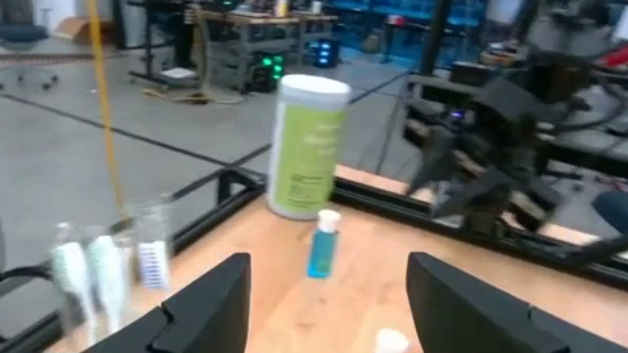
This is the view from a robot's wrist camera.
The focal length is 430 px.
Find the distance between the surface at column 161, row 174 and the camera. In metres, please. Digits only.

2.70

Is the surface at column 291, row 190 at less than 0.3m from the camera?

No.

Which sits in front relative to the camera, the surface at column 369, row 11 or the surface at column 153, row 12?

surface at column 153, row 12

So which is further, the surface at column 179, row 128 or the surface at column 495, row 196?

surface at column 179, row 128

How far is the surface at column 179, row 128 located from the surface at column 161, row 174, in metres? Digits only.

0.91

